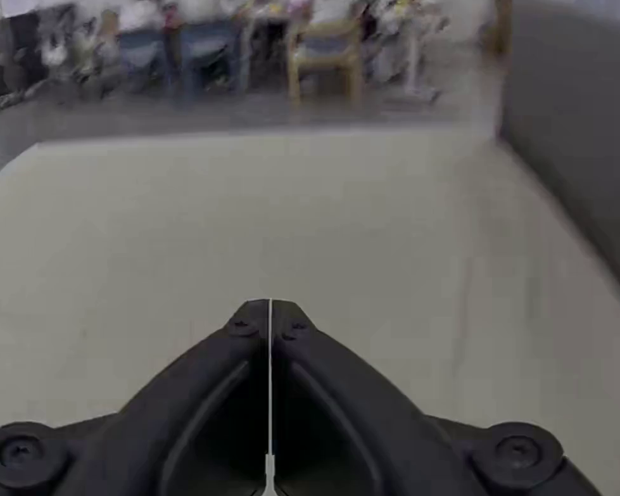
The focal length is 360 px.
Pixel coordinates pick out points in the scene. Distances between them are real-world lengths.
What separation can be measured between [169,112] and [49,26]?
1.706 m

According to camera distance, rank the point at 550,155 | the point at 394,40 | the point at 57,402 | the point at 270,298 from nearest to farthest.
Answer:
the point at 57,402 → the point at 270,298 → the point at 550,155 → the point at 394,40

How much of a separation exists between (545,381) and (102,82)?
493.2 cm

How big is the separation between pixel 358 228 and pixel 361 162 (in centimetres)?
34.9

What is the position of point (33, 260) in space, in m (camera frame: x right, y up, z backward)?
(-0.705, -0.075, -0.761)

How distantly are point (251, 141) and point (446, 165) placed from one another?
70.3cm

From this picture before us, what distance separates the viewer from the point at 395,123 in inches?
106.19

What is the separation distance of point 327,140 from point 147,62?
2585mm

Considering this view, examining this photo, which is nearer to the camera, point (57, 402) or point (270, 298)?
point (57, 402)

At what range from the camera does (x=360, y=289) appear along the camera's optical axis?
2.392ft

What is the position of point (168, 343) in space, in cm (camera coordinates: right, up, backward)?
(-25.1, -18.5, -62.3)

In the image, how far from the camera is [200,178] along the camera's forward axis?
1.078 m

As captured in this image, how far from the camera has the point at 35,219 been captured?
0.898 metres

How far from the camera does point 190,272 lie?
0.767 meters

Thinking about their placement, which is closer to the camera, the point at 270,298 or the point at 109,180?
the point at 270,298

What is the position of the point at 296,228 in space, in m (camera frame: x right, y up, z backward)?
(-0.034, 0.047, -0.880)

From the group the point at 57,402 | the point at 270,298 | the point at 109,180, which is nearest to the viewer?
the point at 57,402

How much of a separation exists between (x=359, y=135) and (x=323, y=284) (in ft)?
2.508

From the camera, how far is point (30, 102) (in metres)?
3.934

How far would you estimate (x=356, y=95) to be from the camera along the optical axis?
294.7 cm

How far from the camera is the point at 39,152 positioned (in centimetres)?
130.3

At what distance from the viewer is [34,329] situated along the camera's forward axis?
23.77 inches

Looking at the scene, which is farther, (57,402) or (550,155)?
(550,155)
